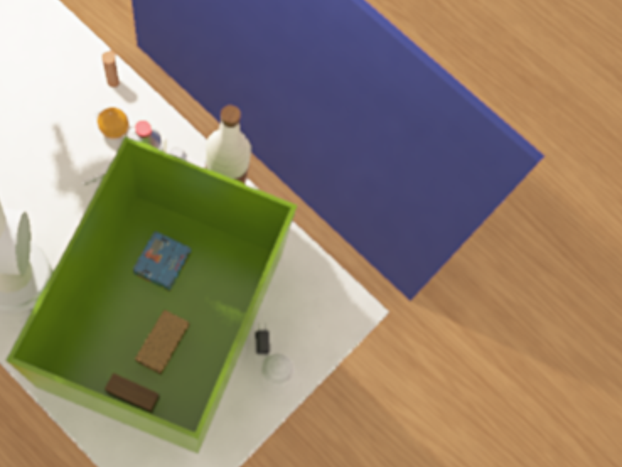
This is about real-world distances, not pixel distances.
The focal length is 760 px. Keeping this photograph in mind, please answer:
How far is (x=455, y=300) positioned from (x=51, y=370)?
4.161 ft

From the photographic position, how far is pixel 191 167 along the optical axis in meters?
1.221

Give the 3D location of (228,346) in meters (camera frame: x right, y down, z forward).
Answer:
(-0.148, 0.203, 1.336)

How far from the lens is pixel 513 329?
2193mm

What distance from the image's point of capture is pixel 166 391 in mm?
1291

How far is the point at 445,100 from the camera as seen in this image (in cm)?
145.0

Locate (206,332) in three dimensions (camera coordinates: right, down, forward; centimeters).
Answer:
(-18.7, 17.9, 134.0)

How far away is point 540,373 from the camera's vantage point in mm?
2154

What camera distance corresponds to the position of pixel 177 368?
4.295 ft

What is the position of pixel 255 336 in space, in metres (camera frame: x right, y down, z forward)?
(-0.099, 0.184, 1.334)

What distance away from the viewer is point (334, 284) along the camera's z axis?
1412 millimetres

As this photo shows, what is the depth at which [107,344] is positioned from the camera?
4.288 feet

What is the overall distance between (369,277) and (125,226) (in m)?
0.959

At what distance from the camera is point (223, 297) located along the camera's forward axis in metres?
1.369
